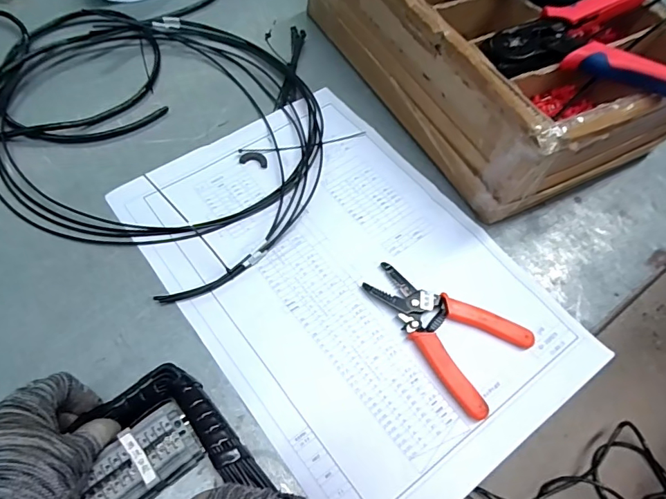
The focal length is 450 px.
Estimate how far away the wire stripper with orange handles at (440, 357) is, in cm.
41.1
